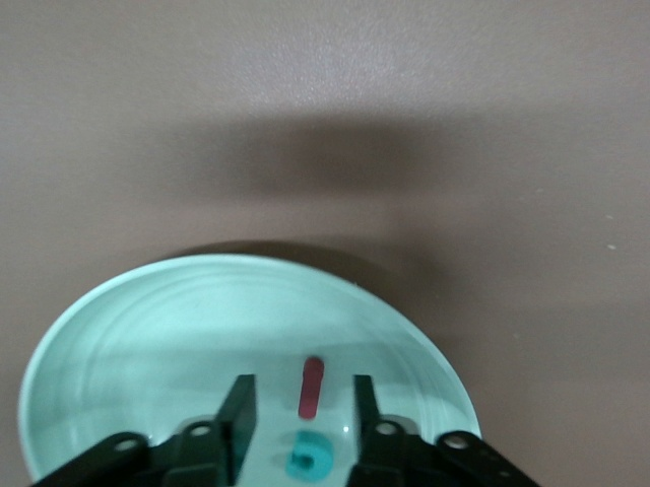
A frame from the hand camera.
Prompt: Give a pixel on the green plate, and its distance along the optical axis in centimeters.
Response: (122,335), 17 centimeters

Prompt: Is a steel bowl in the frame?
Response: no

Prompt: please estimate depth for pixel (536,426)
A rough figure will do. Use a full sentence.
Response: Relative to the camera, pixel (536,426) sits at a depth of 18 centimeters.

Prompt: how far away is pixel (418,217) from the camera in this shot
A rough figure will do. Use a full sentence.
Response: In camera coordinates, pixel (418,217) has a depth of 15 centimeters.

